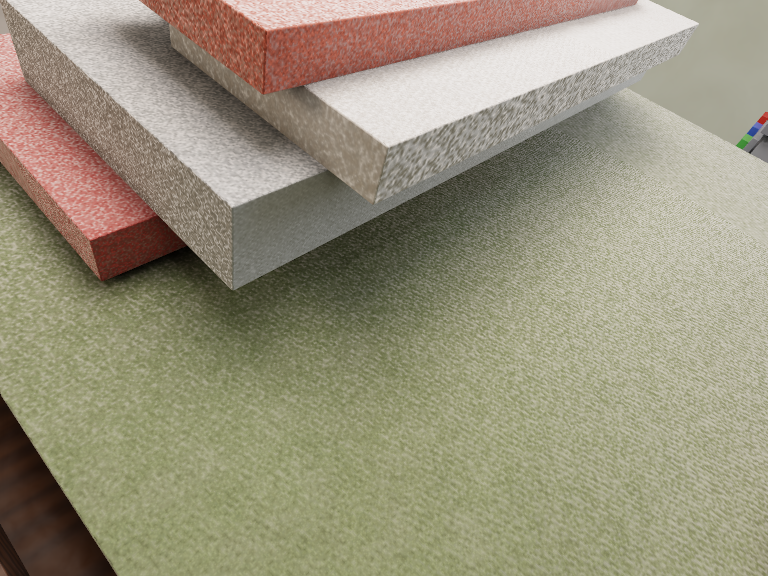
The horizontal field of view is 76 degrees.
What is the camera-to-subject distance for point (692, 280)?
89.2 cm

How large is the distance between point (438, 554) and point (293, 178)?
0.405m

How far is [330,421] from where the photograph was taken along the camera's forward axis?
0.550 meters

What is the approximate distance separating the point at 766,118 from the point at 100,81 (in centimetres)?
229.8

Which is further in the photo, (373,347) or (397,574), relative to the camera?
(373,347)

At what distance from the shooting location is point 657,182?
112.1 cm

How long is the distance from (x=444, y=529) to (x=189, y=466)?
26.5 cm

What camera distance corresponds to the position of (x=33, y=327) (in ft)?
1.789

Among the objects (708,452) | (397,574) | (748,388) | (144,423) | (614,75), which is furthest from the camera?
(614,75)

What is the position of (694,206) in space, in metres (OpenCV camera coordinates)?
(0.690, -0.181, 1.084)

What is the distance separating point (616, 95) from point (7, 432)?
163.8 cm

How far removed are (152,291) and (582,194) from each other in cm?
83.0

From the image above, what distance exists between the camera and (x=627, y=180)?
1.095 m

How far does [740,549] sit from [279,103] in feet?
2.371

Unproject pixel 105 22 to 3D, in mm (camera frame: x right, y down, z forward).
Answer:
(-361, -345, 633)

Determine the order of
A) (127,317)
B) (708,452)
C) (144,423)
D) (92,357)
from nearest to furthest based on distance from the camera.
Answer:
1. (144,423)
2. (92,357)
3. (127,317)
4. (708,452)

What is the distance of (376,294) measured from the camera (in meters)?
0.694

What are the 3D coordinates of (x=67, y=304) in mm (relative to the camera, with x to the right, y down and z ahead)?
(-373, 19, 574)

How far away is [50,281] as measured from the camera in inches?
23.21

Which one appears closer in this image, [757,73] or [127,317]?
[127,317]

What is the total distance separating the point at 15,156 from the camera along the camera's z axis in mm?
606

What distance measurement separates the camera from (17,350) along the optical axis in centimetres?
52.4
